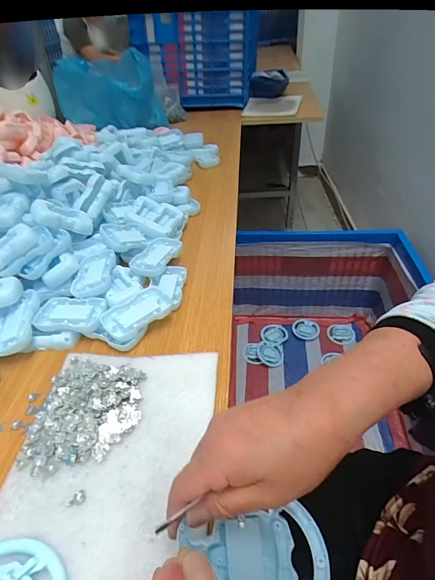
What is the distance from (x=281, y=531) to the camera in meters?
0.244

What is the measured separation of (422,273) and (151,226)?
1.087 m

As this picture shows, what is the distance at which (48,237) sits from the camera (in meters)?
0.498

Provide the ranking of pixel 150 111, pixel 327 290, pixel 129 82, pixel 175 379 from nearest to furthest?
pixel 175 379 < pixel 129 82 < pixel 150 111 < pixel 327 290

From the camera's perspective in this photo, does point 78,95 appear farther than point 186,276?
Yes

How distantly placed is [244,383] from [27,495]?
3.372 feet

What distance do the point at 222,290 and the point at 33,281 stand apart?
0.279 m

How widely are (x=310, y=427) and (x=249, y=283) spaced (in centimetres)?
116.2

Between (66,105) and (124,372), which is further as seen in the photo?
(66,105)

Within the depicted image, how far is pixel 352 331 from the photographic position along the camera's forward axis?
1395 mm

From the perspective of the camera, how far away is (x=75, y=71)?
94.8 cm

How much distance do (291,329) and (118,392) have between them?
113.1 centimetres

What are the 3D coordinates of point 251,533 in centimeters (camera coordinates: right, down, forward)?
(2.5, 17.7, 24.7)

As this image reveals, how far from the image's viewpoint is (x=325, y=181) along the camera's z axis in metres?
2.189

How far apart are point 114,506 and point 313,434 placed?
0.190m

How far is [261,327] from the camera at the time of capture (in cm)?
148.1

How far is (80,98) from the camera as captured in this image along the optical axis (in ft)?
3.223

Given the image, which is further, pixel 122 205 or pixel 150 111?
pixel 150 111

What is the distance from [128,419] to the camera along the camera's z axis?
347mm

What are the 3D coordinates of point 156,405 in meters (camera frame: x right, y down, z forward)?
(-0.064, 0.123, 0.360)

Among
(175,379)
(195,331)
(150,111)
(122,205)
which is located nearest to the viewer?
(175,379)

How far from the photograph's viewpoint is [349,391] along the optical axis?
235 millimetres

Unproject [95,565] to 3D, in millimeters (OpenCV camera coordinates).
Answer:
(-93, 210, 260)
